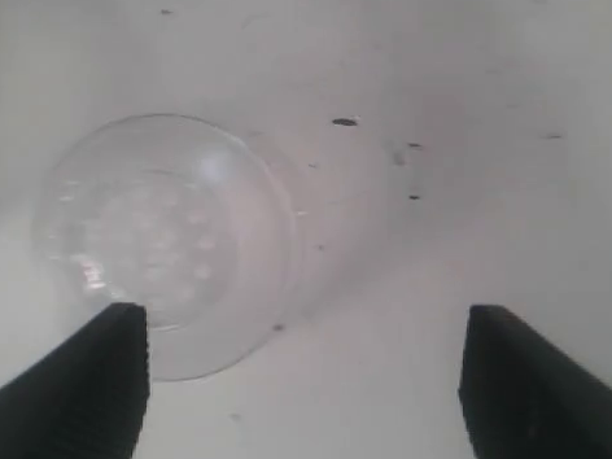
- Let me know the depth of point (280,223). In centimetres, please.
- 23.2 cm
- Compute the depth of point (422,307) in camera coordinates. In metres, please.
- 0.239 m
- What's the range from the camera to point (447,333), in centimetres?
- 24.0 cm
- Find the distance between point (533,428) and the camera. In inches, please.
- 3.6 in
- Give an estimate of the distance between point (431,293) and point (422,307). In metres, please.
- 0.006 m
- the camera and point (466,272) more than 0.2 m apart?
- Yes
